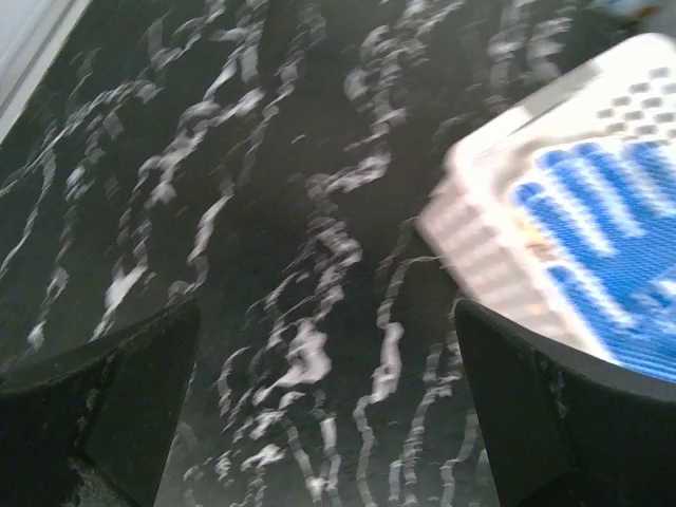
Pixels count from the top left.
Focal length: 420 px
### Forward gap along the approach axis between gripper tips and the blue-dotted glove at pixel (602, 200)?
approx. 14.0 centimetres

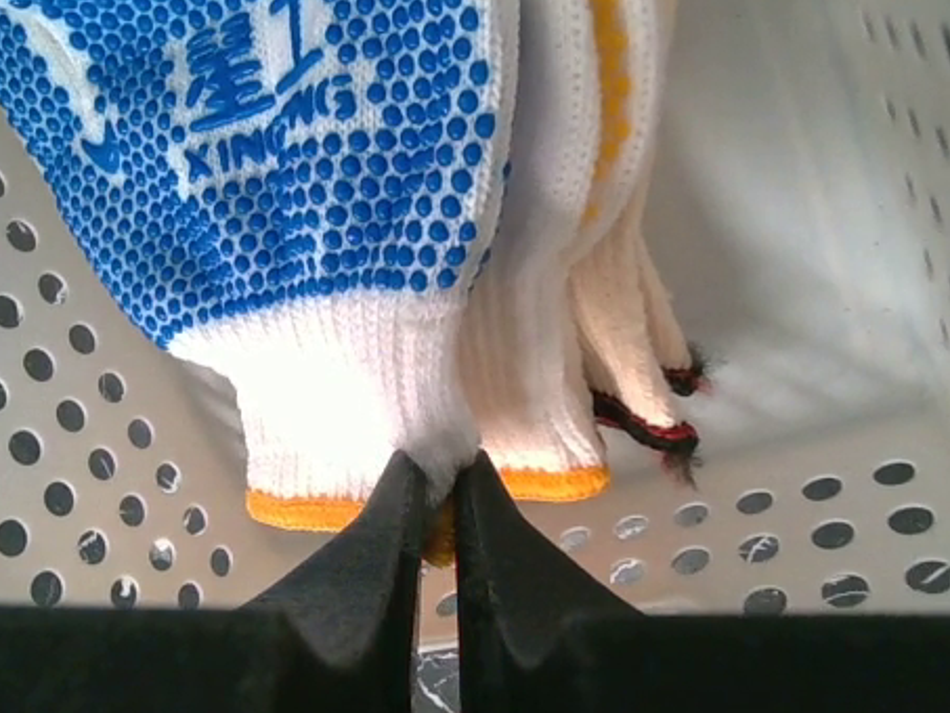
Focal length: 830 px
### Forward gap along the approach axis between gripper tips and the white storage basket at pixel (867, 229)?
approx. 5.0 centimetres

